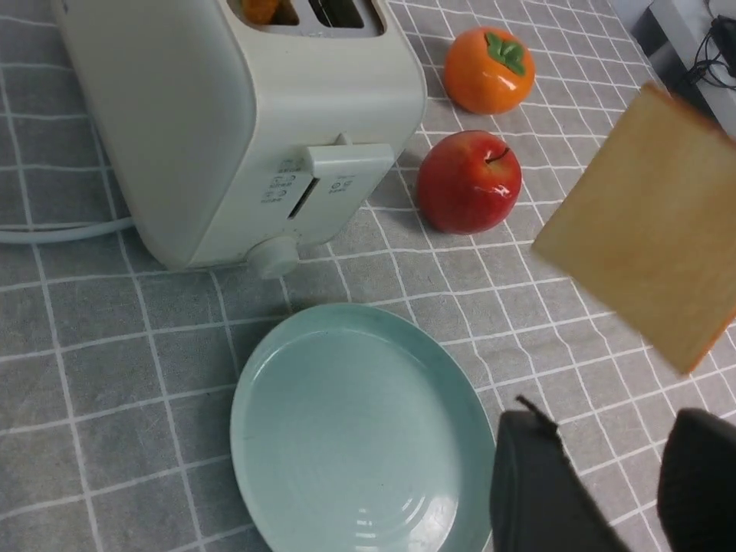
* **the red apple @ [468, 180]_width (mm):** 82
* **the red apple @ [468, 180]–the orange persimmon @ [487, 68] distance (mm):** 155
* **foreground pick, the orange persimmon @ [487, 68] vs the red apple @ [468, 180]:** red apple
